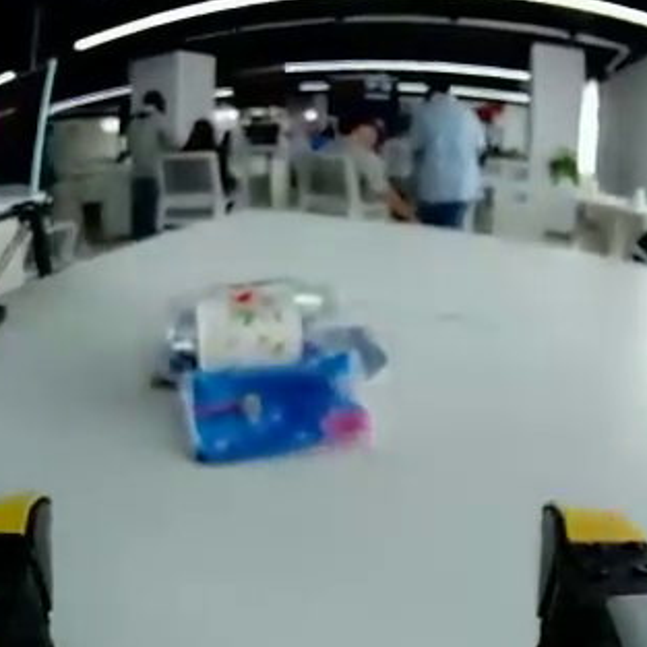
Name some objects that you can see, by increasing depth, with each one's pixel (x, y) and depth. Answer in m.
blue plastic packet: [306, 404], 0.331 m
white chair: [329, 182], 2.475 m
white chair: [191, 182], 2.805 m
green potted plant: [563, 164], 2.899 m
computer monitor: [263, 133], 3.572 m

